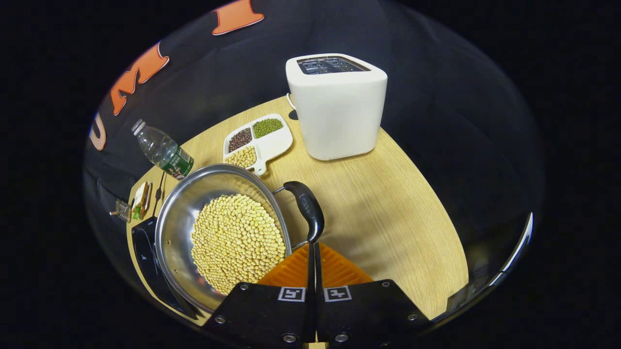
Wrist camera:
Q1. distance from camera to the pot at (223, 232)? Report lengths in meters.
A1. Roughly 0.216 meters.

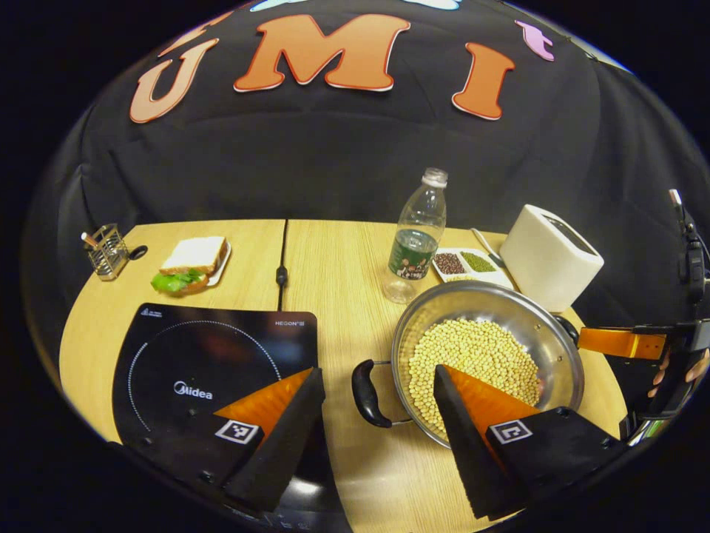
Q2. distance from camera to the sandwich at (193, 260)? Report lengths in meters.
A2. Roughly 0.354 meters.

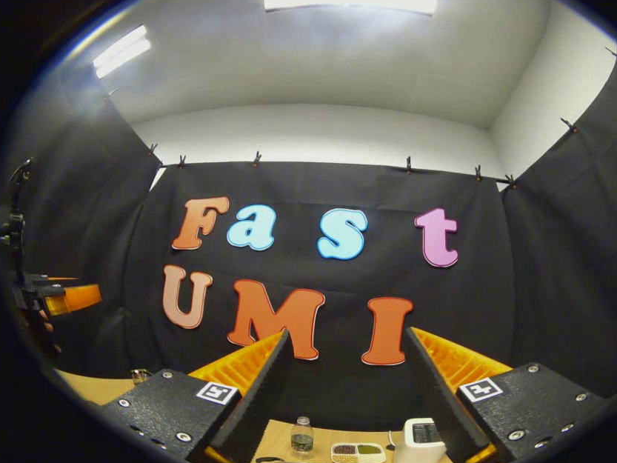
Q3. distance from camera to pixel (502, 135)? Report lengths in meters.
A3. Roughly 1.351 meters.

